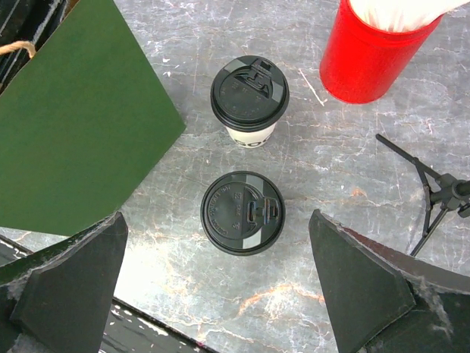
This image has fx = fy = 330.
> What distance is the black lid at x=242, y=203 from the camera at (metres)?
0.339 metres.
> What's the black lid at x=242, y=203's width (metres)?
0.086 metres.
